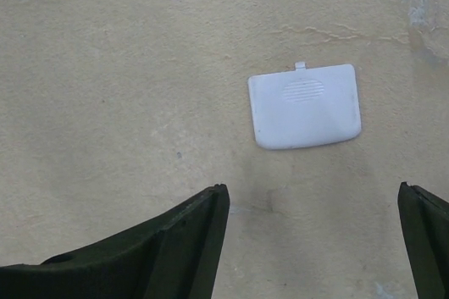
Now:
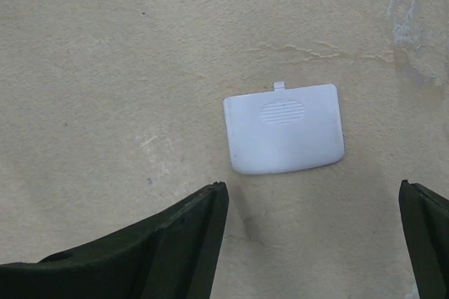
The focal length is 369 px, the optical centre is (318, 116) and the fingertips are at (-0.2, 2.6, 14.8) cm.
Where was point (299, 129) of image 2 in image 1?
[319, 107]
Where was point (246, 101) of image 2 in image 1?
[269, 80]
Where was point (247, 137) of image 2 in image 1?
[270, 114]
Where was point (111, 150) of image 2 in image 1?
[144, 125]
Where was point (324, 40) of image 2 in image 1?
[342, 22]
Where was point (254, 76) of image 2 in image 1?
[277, 57]
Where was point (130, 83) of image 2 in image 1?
[162, 63]
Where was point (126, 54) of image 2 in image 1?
[158, 36]
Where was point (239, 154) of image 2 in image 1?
[262, 130]
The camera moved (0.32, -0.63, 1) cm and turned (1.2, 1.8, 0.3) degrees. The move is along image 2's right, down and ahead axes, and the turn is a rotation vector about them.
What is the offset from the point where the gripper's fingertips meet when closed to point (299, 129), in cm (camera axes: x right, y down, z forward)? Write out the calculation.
In image 1: (319, 107)
Lens distortion: small
With the camera's turn undone = (319, 107) rotated by (-1.2, -1.8, -0.3) degrees = (307, 115)
Disparity in y = 115 - 129 = -14 px
Pixels from centre = 115 - 116 = -1 px
Depth = (focal length · move down - pixels from centre · move ahead) / disparity = (369 · (-0.63) - (-1) · 1) / (-14) = (-232.47 - (-1)) / (-14) = -231.47 / (-14) = 16.5 cm
Right of the camera = (x - centre x) · depth / focal length = (299 - 318) · 16.5 / 369 = -0.8 cm
Down from the camera = (y - centre y) · depth / focal length = (129 - 116) · 16.5 / 369 = 0.6 cm
Offset = (right, down, depth) - fingertips = (-0.8, 0.6, 16.5) - (-0.2, 2.6, 14.8) = (-0.6, -2.0, 1.7) cm
Would the fingertips close on that exact spot? no
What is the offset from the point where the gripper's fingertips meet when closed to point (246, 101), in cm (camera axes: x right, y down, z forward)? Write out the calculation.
In image 1: (269, 80)
Lens distortion: small
With the camera's turn undone = (269, 80) rotated by (-1.2, -1.8, -0.3) degrees = (257, 88)
Disparity in y = 88 - 101 = -13 px
Pixels from centre = 88 - 116 = -28 px
Depth = (focal length · move down - pixels from centre · move ahead) / disparity = (369 · (-0.63) - (-28) · 1) / (-13) = (-232.47 - (-28)) / (-13) = -204.47 / (-13) = 15.7 cm
Right of the camera = (x - centre x) · depth / focal length = (246 - 318) · 15.7 / 369 = -3.1 cm
Down from the camera = (y - centre y) · depth / focal length = (101 - 116) · 15.7 / 369 = -0.6 cm
Offset = (right, down, depth) - fingertips = (-3.1, -0.6, 15.7) - (-0.2, 2.6, 14.8) = (-2.9, -3.2, 0.9) cm
Would the fingertips close on that exact spot? no
